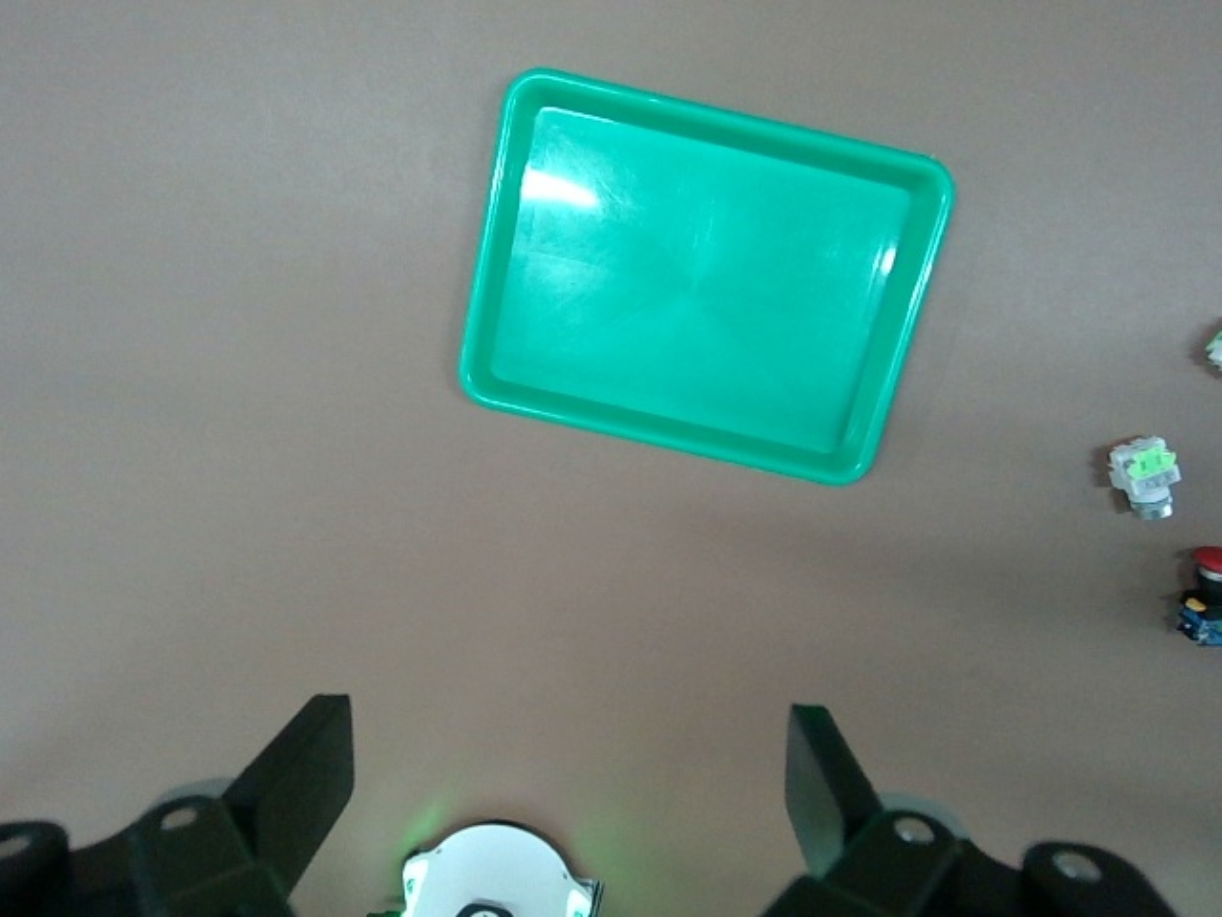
The green tray is approximately 33.6 cm in width.
Along its longest axis, the green-block button measures 6.9 cm.
From the lens, the green tray is about 57.9 cm away.
